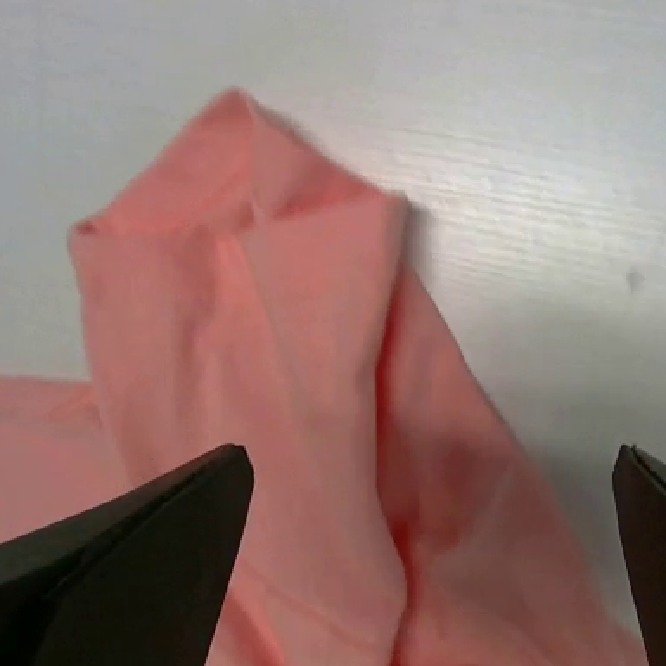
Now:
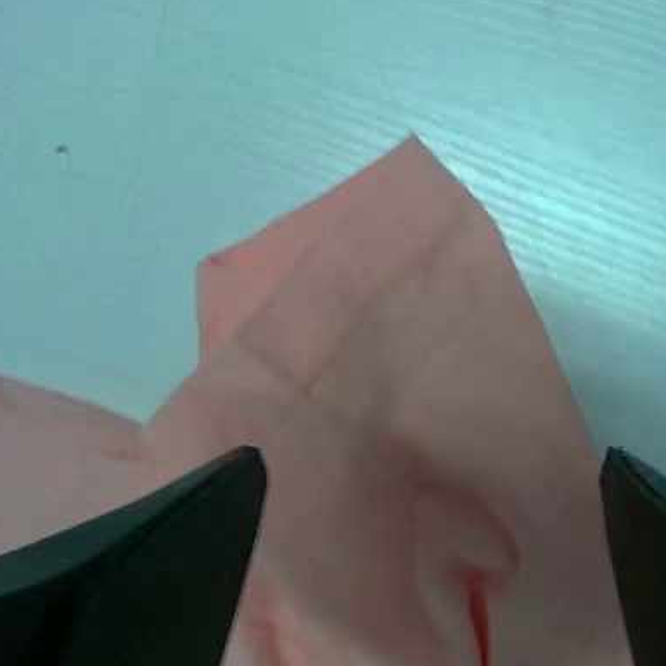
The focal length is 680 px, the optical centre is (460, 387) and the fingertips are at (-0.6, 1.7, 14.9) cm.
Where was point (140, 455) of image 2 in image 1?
[83, 413]
